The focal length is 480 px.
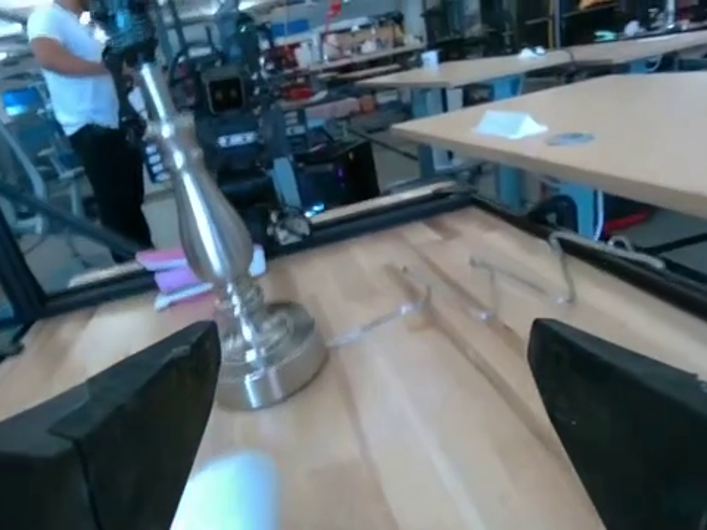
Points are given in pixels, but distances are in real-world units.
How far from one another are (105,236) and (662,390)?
2.450ft

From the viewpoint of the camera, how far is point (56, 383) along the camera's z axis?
1.729 ft

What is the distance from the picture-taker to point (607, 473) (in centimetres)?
8.6

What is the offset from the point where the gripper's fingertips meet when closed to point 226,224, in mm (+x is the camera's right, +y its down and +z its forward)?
(-111, -52, 278)

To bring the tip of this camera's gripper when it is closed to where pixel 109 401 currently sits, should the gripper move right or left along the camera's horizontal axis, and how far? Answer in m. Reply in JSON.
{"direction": "left", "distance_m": 0.040}

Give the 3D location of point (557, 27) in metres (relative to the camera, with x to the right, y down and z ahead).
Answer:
(1.497, -1.749, 3.537)

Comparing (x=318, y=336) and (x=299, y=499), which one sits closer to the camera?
(x=299, y=499)

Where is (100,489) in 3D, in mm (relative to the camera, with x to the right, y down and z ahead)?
(-32, 29, 59)

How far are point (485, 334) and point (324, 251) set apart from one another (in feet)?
1.123

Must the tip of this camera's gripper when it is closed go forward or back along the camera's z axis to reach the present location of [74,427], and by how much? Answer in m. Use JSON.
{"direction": "back", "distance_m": 0.052}

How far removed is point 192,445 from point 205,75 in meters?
0.530

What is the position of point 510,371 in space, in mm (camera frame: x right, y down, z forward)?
(129, 88, 399)

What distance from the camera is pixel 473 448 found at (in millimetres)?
335

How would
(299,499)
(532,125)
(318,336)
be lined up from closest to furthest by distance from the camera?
(299,499) < (318,336) < (532,125)

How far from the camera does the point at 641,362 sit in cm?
8.2

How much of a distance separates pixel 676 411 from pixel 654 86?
4.324 feet

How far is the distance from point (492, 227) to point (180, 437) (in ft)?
2.150

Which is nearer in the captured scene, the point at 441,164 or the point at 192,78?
the point at 192,78

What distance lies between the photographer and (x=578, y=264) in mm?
538

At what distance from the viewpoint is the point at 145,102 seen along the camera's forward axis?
348mm

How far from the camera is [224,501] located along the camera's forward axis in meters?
0.330

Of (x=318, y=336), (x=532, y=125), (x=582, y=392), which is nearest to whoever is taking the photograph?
(x=582, y=392)

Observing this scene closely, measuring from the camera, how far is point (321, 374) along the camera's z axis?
44.7 centimetres

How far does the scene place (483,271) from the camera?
0.571 metres

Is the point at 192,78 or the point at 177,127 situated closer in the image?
the point at 177,127

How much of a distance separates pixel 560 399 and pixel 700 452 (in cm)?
3.3

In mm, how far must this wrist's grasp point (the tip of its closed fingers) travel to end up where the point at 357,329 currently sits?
402
